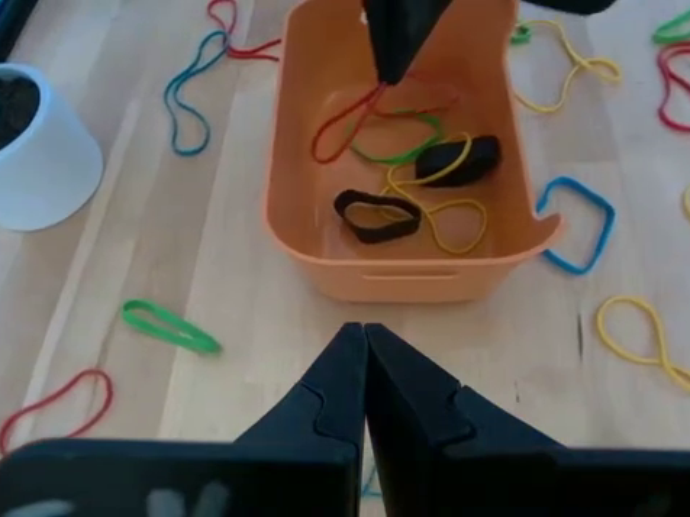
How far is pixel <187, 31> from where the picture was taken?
17 inches

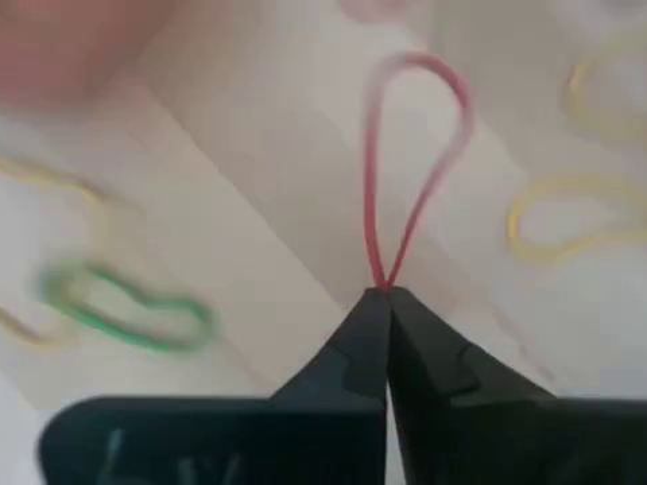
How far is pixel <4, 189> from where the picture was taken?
8 inches

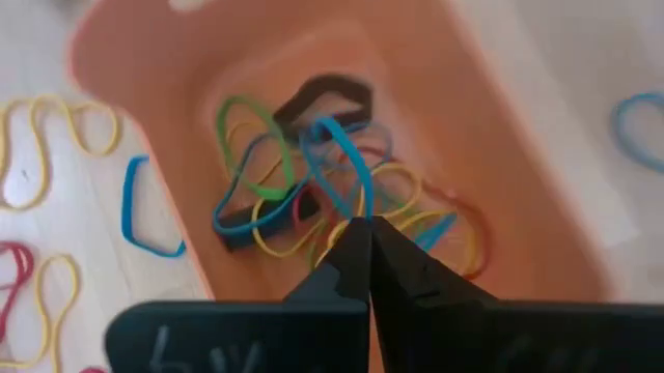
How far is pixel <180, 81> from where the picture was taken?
7 inches

